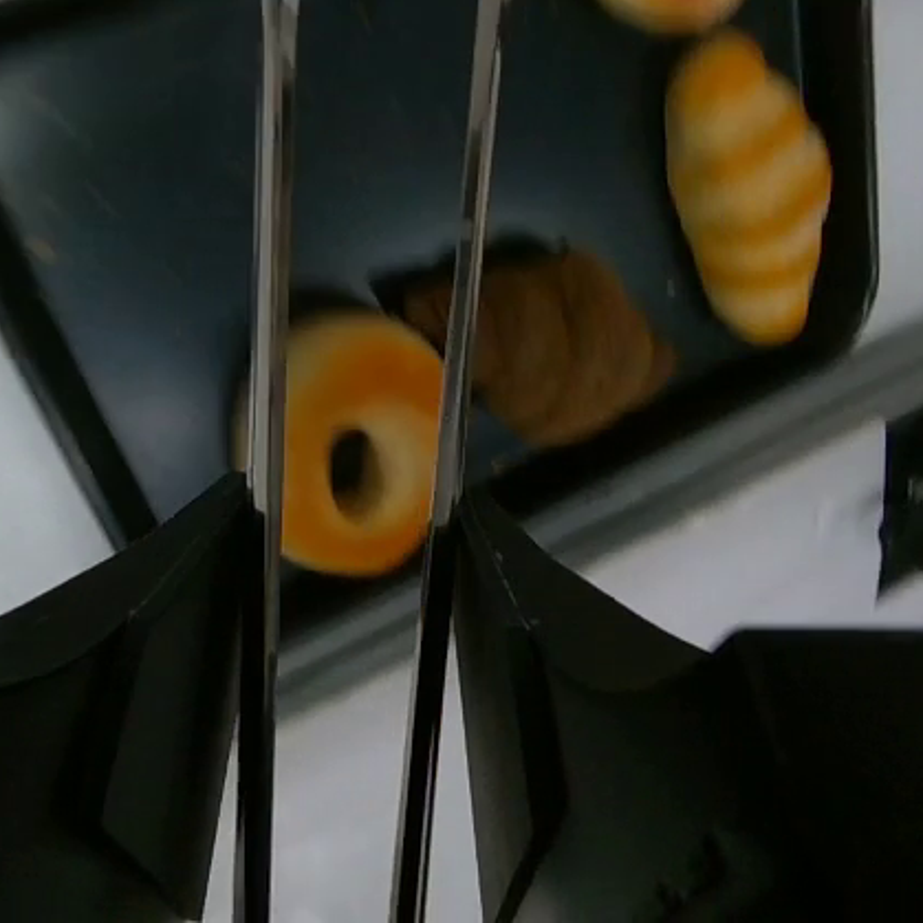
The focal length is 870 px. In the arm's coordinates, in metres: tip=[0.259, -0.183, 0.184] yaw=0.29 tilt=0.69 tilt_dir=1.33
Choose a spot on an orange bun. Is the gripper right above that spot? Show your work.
Orange bun: at (364, 373)
Going straight down, the gripper lands at: (184, 317)
Gap right in the picture ≈ 0.054 m
Gap up in the picture ≈ -0.016 m
Picture right, in the arm's axes = (cos(yaw), sin(yaw)) = (cos(0.29), sin(0.29)) = (0.958, 0.286)
Picture up, in the arm's axes = (-sin(yaw), cos(yaw)) = (-0.286, 0.958)
Move = gap right × picture right + gap up × picture up = 0.054 × (0.958, 0.286) + (-0.016) × (-0.286, 0.958) = (0.056, 0.000) m
Target = tip + move = (0.259, -0.183) + (0.056, 0.000) = (0.315, -0.183) m
Distance to move = √(0.056² + 0.000²) = 0.056 m
Lined up (within 0.02 m)? 0.056 ≥ 0.02, so no
